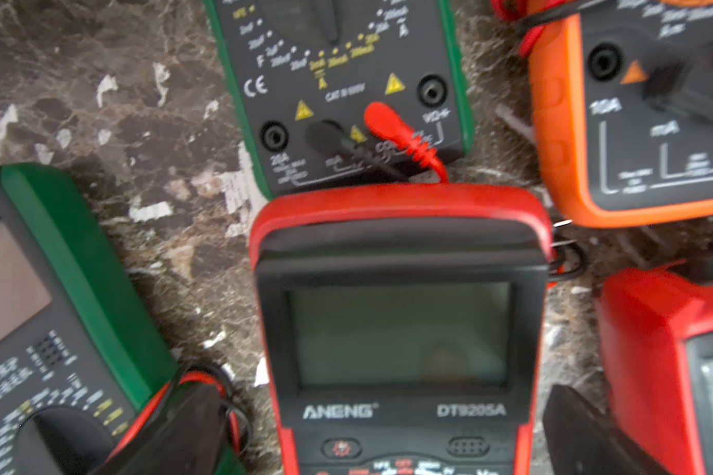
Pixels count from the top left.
### A person facing the same way as the camera: which side of the red-black multimeter at (399, 274) is the orange multimeter at (637, 162) on for them, right or left?
right

### Trading the positions of the orange multimeter at (637, 162) and the red-black multimeter at (399, 274), which of them, the orange multimeter at (637, 162) or the red-black multimeter at (399, 274), moves to the left?
the orange multimeter

### After turning the picture upside down, would the red-black multimeter at (399, 274) end up nearer the bottom edge than the orange multimeter at (637, 162)?
no

